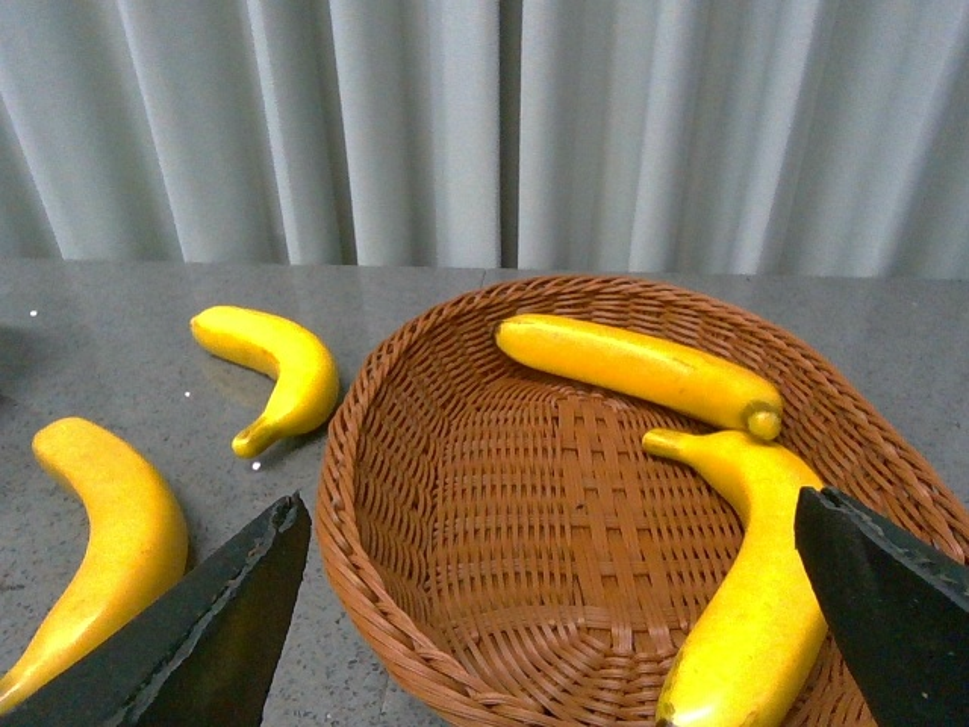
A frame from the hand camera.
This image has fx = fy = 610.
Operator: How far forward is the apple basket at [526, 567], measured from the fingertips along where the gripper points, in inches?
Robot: 4.6 in
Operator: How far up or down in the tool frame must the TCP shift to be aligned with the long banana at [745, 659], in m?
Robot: 0.103 m down
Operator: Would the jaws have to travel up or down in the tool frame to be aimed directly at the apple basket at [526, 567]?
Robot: down
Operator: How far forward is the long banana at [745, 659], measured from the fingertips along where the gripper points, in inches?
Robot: 1.7 in
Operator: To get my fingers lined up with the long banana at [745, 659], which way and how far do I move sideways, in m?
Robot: 0.074 m to the right
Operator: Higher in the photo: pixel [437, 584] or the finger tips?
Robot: the finger tips
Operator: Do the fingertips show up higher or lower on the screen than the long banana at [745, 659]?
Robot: higher
